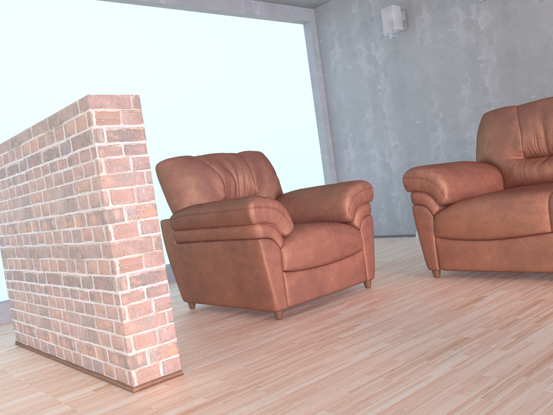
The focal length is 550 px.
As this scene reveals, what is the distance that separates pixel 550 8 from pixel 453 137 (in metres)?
1.23

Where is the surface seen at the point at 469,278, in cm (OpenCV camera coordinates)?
(107, 39, 309)

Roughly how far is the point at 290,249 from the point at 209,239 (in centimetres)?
46

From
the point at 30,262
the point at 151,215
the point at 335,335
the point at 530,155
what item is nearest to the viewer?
the point at 151,215

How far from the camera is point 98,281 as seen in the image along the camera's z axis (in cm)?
205

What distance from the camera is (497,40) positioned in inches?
179

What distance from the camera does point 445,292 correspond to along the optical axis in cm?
282

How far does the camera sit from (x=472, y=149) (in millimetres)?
4803

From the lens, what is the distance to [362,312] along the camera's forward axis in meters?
2.64

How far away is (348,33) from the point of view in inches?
222

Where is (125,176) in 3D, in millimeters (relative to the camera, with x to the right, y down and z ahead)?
(-540, -111, 1980)

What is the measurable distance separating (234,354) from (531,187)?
1.87 metres

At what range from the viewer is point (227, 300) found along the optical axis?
9.73ft

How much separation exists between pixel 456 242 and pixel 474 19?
244cm

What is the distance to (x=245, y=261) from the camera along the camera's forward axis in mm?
2749

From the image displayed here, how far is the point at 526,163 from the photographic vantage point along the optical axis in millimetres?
3376

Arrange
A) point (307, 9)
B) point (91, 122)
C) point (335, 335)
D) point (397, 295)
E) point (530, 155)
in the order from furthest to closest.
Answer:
point (307, 9) → point (530, 155) → point (397, 295) → point (335, 335) → point (91, 122)

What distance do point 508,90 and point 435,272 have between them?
2.08 metres

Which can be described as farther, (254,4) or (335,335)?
(254,4)

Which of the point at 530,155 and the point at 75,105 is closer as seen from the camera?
the point at 75,105

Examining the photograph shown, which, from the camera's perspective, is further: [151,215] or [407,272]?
[407,272]

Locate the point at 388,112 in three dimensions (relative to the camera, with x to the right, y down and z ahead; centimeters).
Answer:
(108, -92, 540)

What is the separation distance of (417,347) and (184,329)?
1.26 meters
